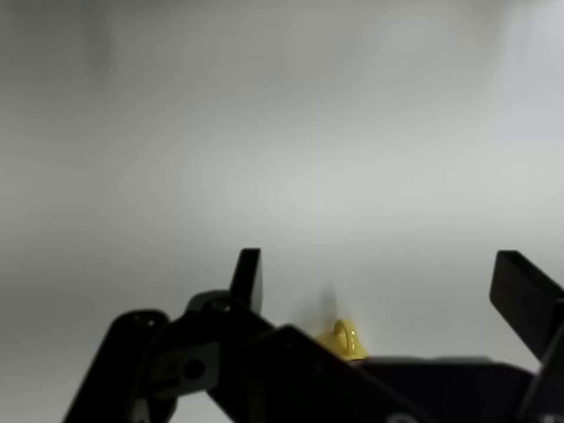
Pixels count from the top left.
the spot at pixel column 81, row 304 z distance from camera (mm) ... 543
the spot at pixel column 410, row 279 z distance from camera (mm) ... 625
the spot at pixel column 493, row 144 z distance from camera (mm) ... 585
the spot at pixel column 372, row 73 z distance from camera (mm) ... 525
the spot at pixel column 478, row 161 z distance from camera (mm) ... 590
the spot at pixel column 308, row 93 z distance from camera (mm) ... 516
